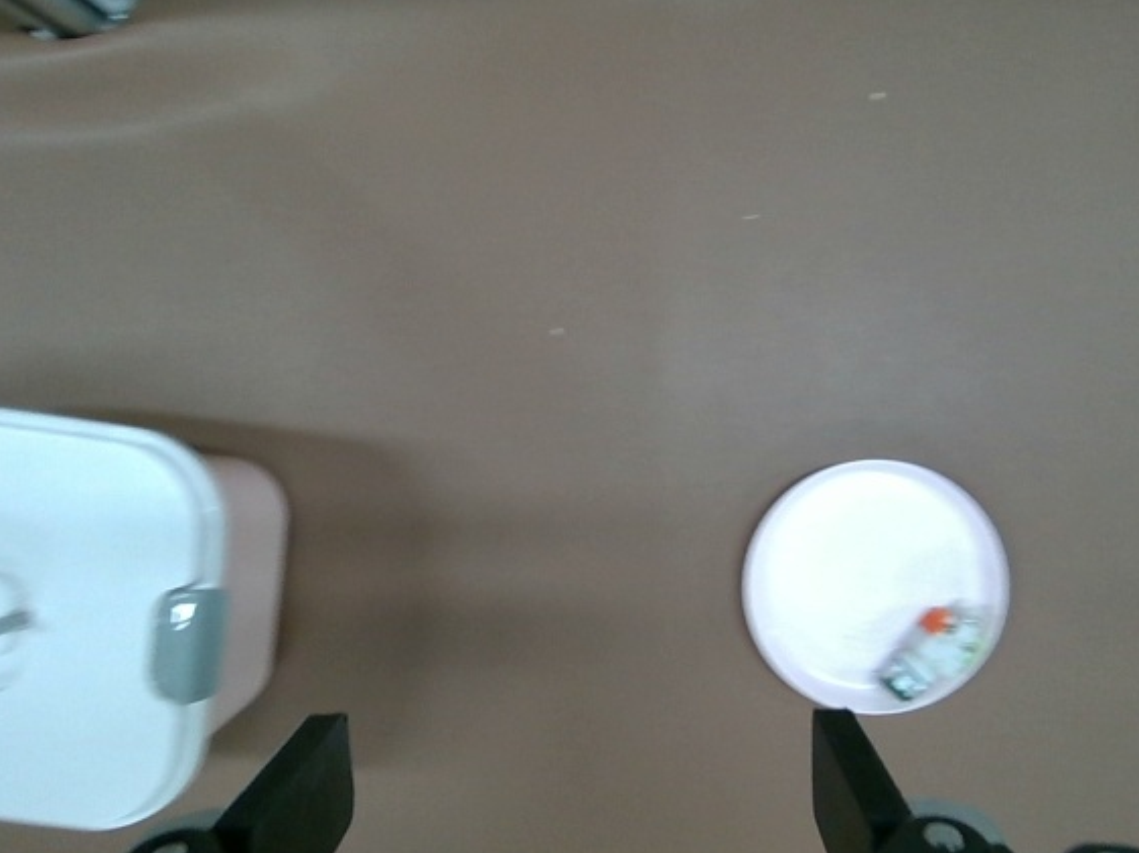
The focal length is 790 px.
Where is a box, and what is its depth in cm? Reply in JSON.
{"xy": [82, 639], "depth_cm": 45.4}
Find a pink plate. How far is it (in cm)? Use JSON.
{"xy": [862, 558], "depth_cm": 57.6}
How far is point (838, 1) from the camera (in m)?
0.580
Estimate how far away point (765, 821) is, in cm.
58.3
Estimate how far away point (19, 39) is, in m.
0.609
